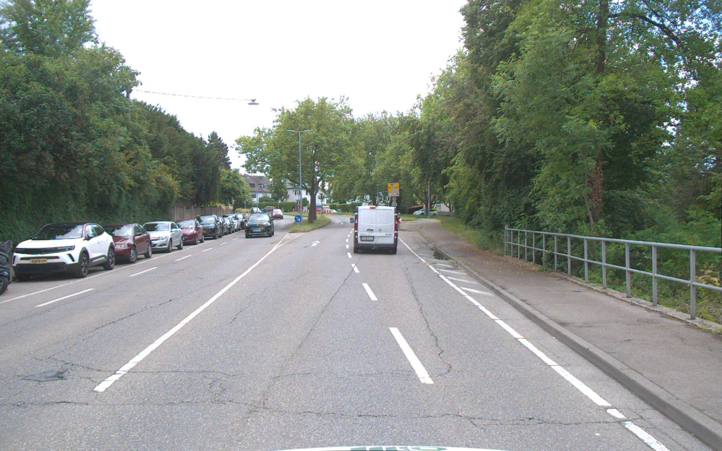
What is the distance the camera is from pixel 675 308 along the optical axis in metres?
9.58

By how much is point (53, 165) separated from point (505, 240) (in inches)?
646

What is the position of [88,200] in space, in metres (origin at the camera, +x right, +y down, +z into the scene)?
(-12.45, -0.90, 27.11)

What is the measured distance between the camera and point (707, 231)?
577 inches

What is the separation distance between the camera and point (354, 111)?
65.1m

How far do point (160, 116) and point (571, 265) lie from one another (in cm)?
3554

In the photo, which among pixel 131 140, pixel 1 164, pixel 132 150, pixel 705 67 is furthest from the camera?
pixel 132 150

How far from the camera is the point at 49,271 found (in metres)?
16.0

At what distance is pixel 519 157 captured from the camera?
22.4m

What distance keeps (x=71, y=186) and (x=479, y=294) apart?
50.8 ft

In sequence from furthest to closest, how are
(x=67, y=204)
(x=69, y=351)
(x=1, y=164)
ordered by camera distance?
1. (x=67, y=204)
2. (x=1, y=164)
3. (x=69, y=351)

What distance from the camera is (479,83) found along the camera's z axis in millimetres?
21028

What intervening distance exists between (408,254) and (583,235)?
1211 cm

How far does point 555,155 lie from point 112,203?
21.2 meters

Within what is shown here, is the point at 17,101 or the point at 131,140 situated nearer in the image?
the point at 17,101

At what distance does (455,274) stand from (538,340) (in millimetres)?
9093

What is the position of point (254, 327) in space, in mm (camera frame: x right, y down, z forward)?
(-1613, 1441, 8684)

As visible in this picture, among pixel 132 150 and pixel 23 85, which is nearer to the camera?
pixel 23 85

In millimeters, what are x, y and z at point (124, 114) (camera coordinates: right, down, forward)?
(-11486, -4832, 28752)

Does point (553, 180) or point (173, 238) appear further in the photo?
point (173, 238)

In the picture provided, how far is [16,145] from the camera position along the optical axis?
61.5 ft

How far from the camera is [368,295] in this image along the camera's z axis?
12.2 meters

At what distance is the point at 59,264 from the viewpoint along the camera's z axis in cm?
1644
